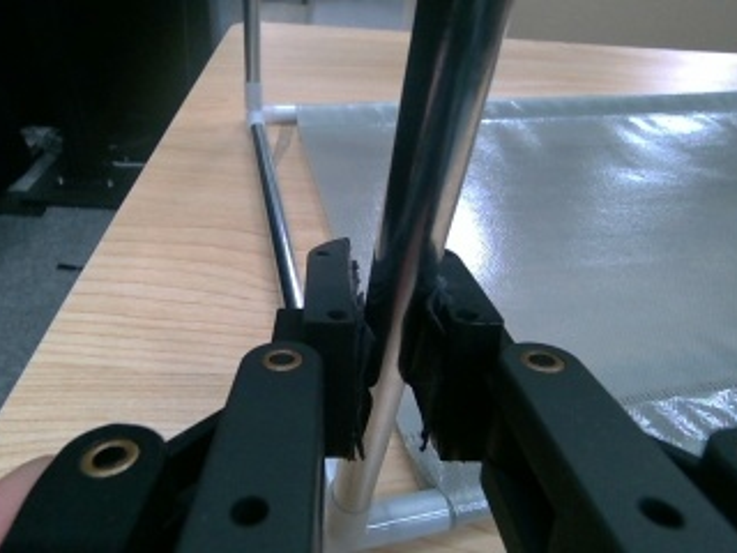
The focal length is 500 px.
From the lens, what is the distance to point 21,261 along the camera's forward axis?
1.04 m

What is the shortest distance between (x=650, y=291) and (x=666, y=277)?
16mm

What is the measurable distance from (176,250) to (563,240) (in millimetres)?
190

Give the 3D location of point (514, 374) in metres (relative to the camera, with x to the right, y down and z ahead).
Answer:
(0.021, 0.014, 0.074)

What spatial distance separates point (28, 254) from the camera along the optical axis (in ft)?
3.47

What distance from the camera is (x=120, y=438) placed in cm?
6.0

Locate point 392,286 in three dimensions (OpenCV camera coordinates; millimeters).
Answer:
(4, 2, 85)

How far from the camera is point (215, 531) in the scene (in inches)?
1.85

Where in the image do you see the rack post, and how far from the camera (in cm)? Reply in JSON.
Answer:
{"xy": [422, 185], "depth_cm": 7.5}

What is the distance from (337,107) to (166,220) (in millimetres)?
164

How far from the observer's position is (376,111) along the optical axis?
1.156 ft

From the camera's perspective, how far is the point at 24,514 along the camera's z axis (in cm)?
4.8

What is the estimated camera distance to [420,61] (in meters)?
0.07

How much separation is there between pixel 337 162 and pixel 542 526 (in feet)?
0.83

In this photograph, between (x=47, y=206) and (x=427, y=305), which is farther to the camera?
(x=47, y=206)

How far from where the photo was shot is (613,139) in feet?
1.17

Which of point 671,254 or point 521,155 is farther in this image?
point 521,155

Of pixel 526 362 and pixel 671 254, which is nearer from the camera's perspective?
pixel 526 362
